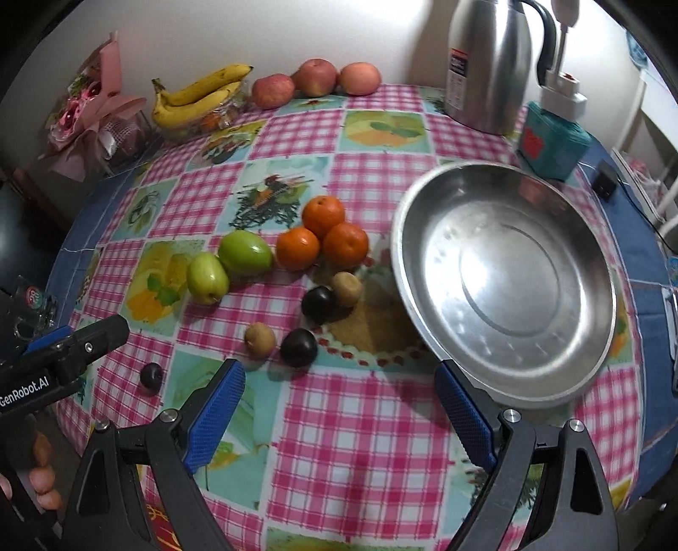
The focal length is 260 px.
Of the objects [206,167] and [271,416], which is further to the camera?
[206,167]

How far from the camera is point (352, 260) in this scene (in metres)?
0.20

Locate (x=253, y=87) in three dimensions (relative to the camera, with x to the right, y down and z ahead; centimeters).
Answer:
(-15.2, -36.7, 34.2)

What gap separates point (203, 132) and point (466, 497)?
62.1 centimetres

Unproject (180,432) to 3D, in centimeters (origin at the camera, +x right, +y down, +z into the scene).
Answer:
(-4.9, 4.4, 6.2)

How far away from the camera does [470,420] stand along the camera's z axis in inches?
2.79

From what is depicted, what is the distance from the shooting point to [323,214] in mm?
213

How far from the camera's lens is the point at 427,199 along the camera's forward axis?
21.6 cm

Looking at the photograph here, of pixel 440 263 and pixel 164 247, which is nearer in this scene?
pixel 440 263

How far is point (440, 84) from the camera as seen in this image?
353 millimetres

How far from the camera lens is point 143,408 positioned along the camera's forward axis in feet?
0.60

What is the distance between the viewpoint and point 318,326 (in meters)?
0.20

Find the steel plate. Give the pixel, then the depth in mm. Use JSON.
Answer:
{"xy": [504, 382], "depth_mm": 156}

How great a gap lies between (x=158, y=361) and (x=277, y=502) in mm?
173

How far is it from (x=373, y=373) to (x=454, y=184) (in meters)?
0.19

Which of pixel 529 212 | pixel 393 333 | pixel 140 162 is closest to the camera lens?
pixel 393 333

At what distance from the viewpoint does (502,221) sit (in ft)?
0.73

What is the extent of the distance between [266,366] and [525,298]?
23.1 cm
